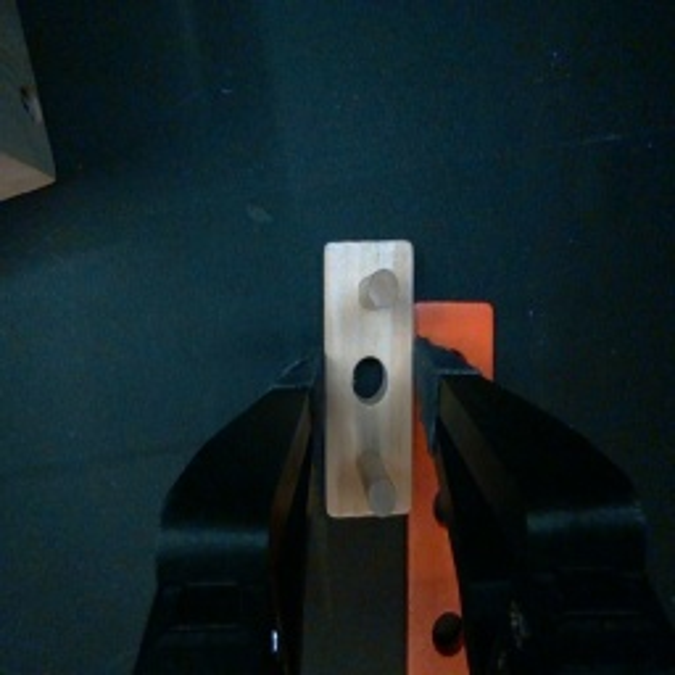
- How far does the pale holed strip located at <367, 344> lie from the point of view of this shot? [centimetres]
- about 14.7 centimetres
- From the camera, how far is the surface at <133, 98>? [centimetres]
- about 14.8 centimetres
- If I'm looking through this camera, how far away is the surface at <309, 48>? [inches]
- about 5.8 inches
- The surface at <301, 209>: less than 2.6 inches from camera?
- no
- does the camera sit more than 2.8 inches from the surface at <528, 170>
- yes
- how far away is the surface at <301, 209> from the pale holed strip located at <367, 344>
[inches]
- about 1.7 inches
